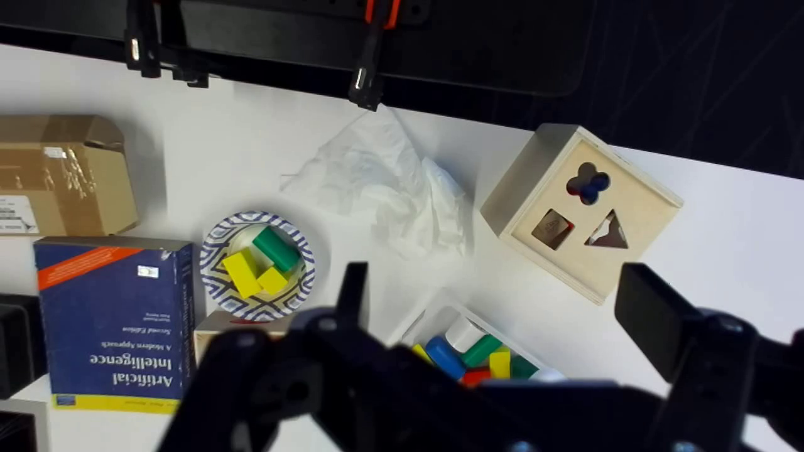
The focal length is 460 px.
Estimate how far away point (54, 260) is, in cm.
57.5
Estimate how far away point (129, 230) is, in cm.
62.7
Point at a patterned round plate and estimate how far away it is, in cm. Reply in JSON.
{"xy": [213, 263], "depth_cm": 61.1}
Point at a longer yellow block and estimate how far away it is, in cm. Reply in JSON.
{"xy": [242, 273], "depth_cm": 60.9}
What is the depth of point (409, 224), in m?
0.58
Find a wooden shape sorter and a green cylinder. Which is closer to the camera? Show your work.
Wooden shape sorter: pixel (578, 216), depth ≈ 48.2 cm
Green cylinder: pixel (276, 248), depth ≈ 60.3 cm
Depths: 48.2 < 60.3
Answer: wooden shape sorter
